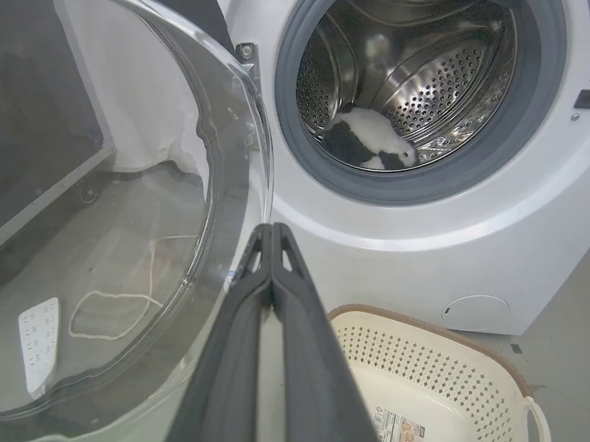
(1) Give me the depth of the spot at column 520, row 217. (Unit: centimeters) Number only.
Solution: 44.2
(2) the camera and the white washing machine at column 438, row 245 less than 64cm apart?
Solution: Yep.
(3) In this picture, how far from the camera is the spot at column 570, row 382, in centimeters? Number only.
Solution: 56.3
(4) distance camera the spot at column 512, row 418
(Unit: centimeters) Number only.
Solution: 41.6
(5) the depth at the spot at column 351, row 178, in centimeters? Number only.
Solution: 48.0
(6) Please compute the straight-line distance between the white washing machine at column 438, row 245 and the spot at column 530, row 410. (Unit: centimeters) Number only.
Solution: 24.1
